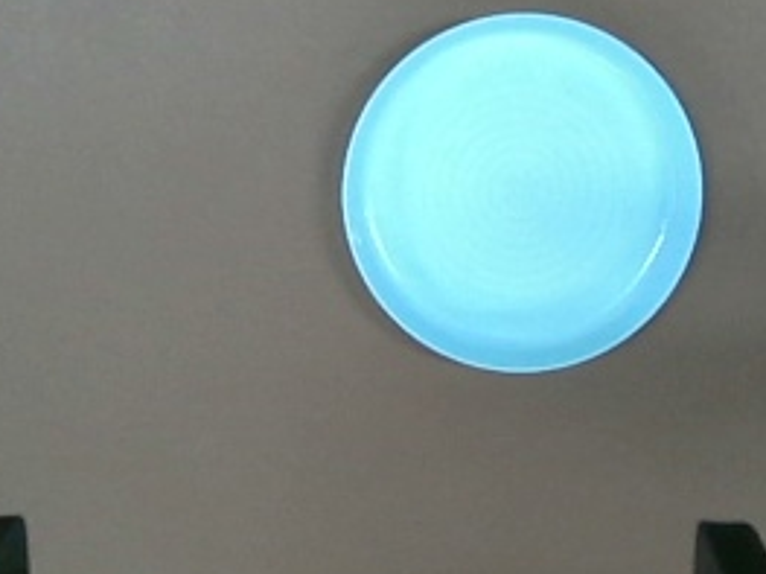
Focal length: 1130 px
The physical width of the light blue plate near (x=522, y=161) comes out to 19 centimetres.
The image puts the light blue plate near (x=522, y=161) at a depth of 60 centimetres.
